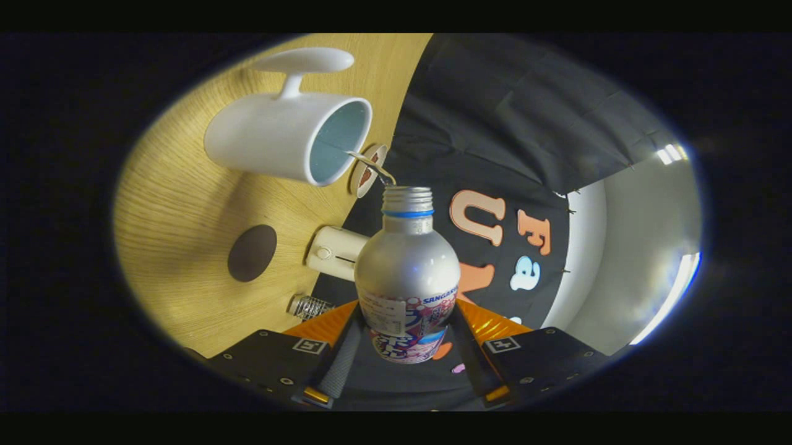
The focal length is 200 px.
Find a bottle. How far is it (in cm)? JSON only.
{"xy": [408, 272], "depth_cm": 9.9}
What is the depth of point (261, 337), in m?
0.067
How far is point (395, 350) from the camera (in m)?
0.119
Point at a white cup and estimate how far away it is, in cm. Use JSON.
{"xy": [281, 135], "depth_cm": 6.8}
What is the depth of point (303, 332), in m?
0.090
